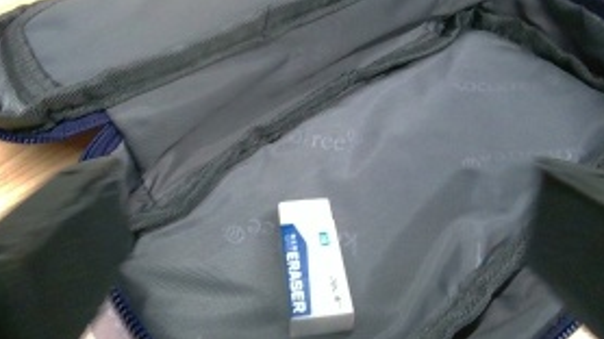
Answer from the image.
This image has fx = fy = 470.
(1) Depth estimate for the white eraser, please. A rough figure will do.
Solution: 6 inches
